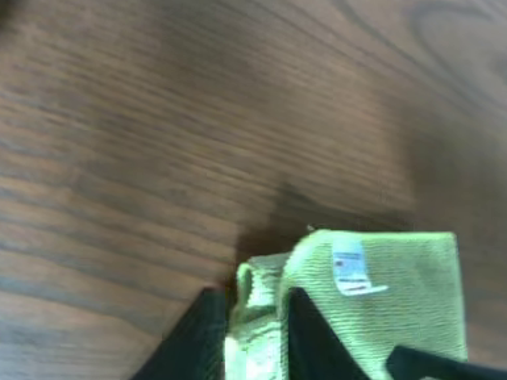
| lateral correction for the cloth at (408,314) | right |
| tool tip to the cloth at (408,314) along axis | 0.100 metres |
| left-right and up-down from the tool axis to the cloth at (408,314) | right: 0.087 metres, down: 0.107 metres |
